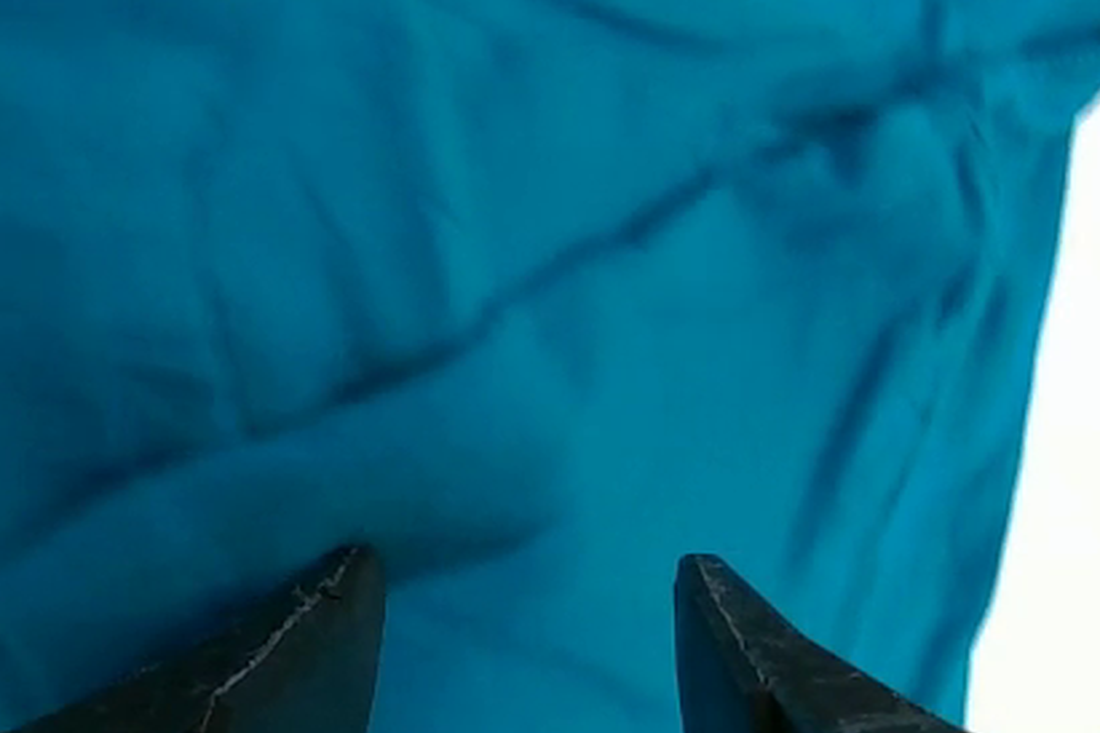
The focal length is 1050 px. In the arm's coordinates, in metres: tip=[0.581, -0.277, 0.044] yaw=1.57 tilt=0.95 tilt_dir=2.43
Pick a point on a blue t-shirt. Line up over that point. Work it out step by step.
Blue t-shirt: at (520, 199)
Where the gripper would land: (442, 545)
Error right in the picture ≈ 0.016 m
Error up in the picture ≈ 0.052 m
Picture right, in the arm's axes = (cos(yaw), sin(yaw)) = (cos(1.57), sin(1.57)) = (0.001, 1.000)
Picture up, in the arm's axes = (-sin(yaw), cos(yaw)) = (-1.000, 0.001)
Move = error right * picture right + error up * picture up = 0.016 * (0.001, 1.000) + 0.052 * (-1.000, 0.001) = (-0.052, 0.016) m
Goal = tip + move = (0.581, -0.277) + (-0.052, 0.016) = (0.529, -0.261) m
Length of the move = sqrt((-0.052)^2 + 0.016^2) = 0.054 m
Lined up already (within 0.02 m)? 0.054 >= 0.02, so no
